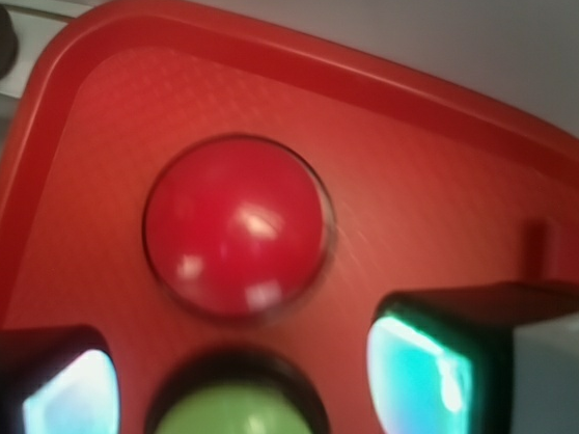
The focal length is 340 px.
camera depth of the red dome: 13.8 centimeters.
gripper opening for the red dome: 7.7 centimeters.
